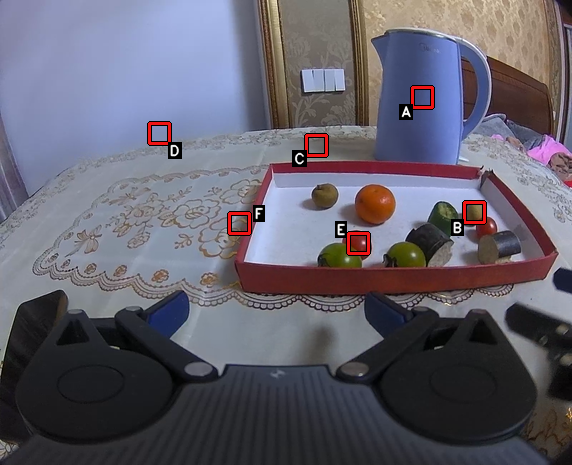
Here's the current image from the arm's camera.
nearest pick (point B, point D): point B
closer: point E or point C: point E
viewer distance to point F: 296 millimeters
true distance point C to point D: 744 millimeters
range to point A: 311 millimeters
